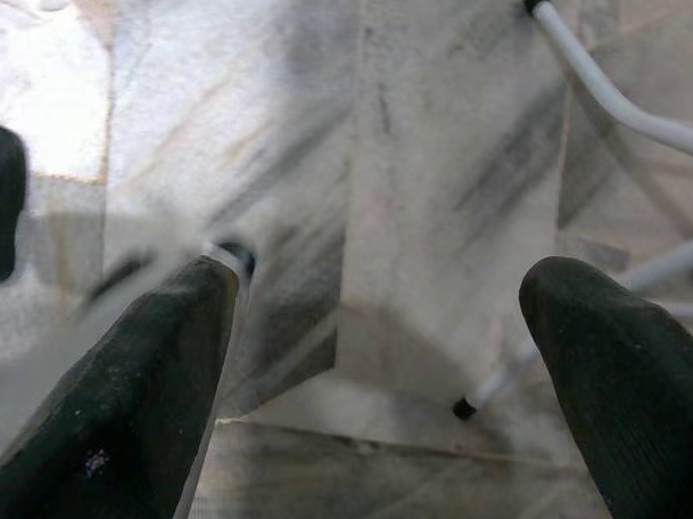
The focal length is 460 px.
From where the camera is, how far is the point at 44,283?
1.929 ft

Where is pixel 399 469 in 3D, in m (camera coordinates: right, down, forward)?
(0.080, 0.315, 0.693)

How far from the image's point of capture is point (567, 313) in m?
0.085

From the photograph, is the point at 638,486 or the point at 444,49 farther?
the point at 444,49

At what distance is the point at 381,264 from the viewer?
65.9cm

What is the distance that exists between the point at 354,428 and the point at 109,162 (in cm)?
49.7

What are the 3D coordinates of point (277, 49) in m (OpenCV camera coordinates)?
(-0.093, -0.280, 0.608)

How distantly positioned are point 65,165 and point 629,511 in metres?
0.667

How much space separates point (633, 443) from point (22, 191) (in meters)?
0.608

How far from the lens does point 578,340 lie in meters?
0.081

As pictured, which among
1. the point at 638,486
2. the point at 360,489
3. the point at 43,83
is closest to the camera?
the point at 638,486

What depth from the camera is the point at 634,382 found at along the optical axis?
0.218 ft

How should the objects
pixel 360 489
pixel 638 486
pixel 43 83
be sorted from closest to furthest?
1. pixel 638 486
2. pixel 43 83
3. pixel 360 489

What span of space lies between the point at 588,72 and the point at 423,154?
0.234m

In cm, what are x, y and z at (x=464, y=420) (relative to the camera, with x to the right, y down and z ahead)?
(17.8, 24.4, 70.0)

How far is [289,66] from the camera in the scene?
61.3 centimetres

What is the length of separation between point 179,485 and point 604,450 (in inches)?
2.70

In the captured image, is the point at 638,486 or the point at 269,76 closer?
the point at 638,486

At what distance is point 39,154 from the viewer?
57.2 cm

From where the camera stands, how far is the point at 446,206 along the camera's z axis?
668 mm

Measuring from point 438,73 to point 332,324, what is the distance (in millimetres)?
385

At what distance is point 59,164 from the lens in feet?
1.893

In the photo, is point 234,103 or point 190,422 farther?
point 234,103
